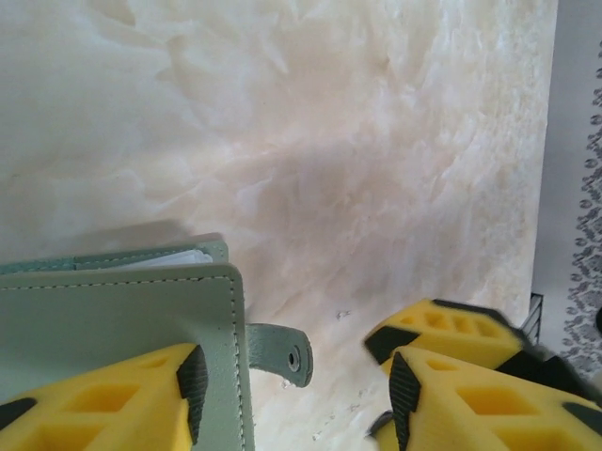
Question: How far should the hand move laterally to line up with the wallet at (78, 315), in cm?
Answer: Should be 6.0 cm to the left.

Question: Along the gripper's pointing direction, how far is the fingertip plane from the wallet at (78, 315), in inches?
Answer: It's 0.4 in.

